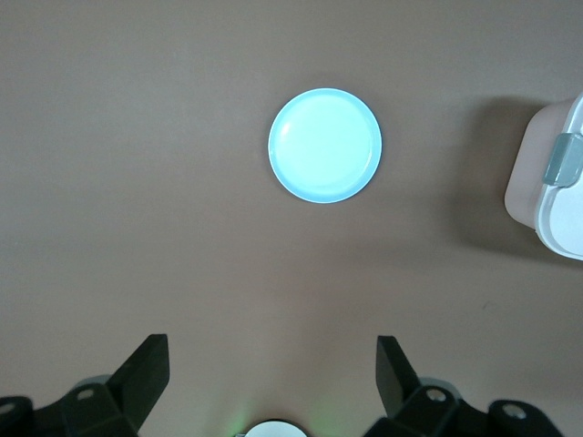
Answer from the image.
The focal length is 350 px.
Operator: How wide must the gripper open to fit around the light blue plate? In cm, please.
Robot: The physical width of the light blue plate comes out to 18.5 cm.
